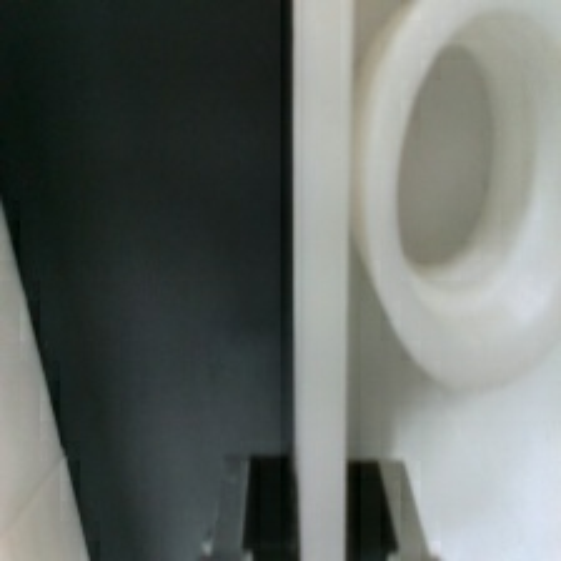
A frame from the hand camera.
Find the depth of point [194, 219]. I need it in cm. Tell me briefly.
10.3 cm from the camera.
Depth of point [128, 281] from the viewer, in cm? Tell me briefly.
I'd say 10.7 cm.
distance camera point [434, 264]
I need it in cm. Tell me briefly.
Estimated at 11.2 cm.
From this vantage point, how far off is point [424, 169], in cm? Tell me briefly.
Somewhere near 10.9 cm.
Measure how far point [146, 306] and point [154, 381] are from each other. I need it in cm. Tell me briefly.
Estimated: 1.2 cm.
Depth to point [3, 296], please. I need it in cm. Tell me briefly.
Estimated at 10.4 cm.
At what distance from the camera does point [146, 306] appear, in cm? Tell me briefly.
Approximately 10.7 cm.
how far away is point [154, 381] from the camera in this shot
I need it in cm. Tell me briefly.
It's 11.0 cm away.
